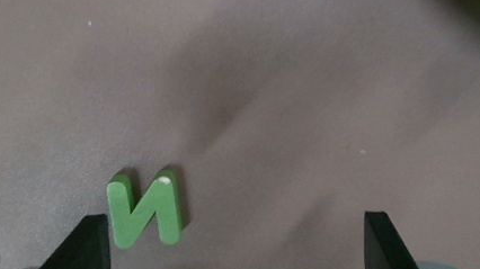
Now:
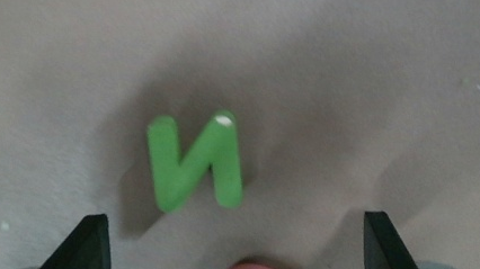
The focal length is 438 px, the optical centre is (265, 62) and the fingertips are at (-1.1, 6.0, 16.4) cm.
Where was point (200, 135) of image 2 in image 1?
[147, 191]
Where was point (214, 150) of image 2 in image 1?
[157, 201]
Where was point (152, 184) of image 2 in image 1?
[111, 226]
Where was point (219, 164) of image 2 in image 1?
[161, 212]
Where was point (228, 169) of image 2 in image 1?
[168, 215]
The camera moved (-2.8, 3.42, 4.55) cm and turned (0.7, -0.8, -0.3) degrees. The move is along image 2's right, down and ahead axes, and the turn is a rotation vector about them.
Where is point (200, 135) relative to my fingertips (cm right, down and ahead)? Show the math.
Match in image 1: (147, 191)
Lens distortion: small
Without the rotation = (147, 191) rotated by (-0.7, 0.8, 0.3) degrees = (152, 196)
Disparity in y = 196 - 135 = 61 px
Pixels from centre = 196 - 62 = 134 px
Depth = (focal length * move down - pixels from centre * move ahead) / disparity = (438 * 3.42 - 134 * 4.55) / 61 = (1497.96 - 609.7) / 61 = 888.26 / 61 = 14.6 cm
Right of the camera = (x - centre x) * depth / focal length = (200 - 265) * 14.6 / 438 = -2.2 cm
Down from the camera = (y - centre y) * depth / focal length = (135 - 62) * 14.6 / 438 = 2.4 cm
Offset = (right, down, depth) - fingertips = (-2.2, 2.4, 14.6) - (-1.1, 6.0, 16.4) = (-1.1, -3.6, -1.8) cm
Between the fingers? no
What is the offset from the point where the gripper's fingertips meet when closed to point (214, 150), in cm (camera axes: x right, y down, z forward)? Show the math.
Match in image 1: (157, 201)
Lens distortion: small
Without the rotation = (157, 201) rotated by (-0.7, 0.8, 0.3) degrees = (162, 206)
Disparity in y = 206 - 150 = 56 px
Pixels from centre = 206 - 62 = 144 px
Depth = (focal length * move down - pixels from centre * move ahead) / disparity = (438 * 3.42 - 144 * 4.55) / 56 = (1497.96 - 655.2) / 56 = 842.76 / 56 = 15.0 cm
Right of the camera = (x - centre x) * depth / focal length = (214 - 265) * 15.0 / 438 = -1.7 cm
Down from the camera = (y - centre y) * depth / focal length = (150 - 62) * 15.0 / 438 = 3.0 cm
Offset = (right, down, depth) - fingertips = (-1.7, 3.0, 15.0) - (-1.1, 6.0, 16.4) = (-0.6, -3.0, -1.4) cm
Between the fingers? no
